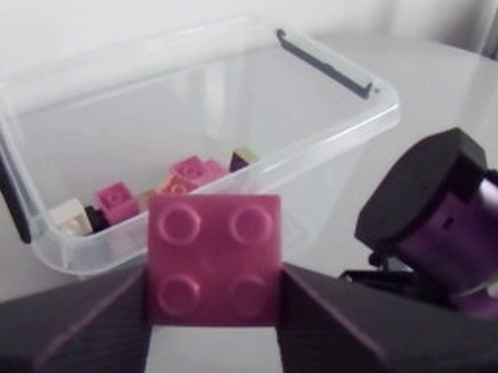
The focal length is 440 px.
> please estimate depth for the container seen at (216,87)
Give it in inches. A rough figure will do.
17 inches
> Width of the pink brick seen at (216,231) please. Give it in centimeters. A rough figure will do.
3 centimeters
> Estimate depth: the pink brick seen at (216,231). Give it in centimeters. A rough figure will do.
10 centimeters
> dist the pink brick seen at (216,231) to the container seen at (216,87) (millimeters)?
350 millimeters
